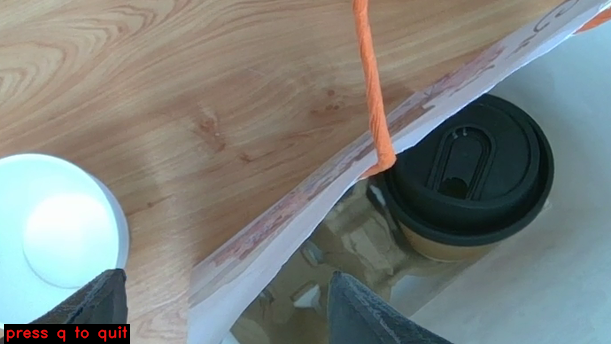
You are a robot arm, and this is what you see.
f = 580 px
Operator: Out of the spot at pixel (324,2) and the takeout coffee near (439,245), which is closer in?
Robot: the takeout coffee near (439,245)
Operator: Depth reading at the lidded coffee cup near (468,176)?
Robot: about 318 mm
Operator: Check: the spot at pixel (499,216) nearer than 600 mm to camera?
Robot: yes
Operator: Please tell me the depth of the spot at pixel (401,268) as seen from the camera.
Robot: about 405 mm
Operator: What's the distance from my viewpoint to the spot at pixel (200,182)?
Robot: about 413 mm
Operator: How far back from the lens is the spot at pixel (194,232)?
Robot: about 409 mm
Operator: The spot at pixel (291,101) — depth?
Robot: about 428 mm
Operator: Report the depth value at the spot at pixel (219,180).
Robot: about 415 mm
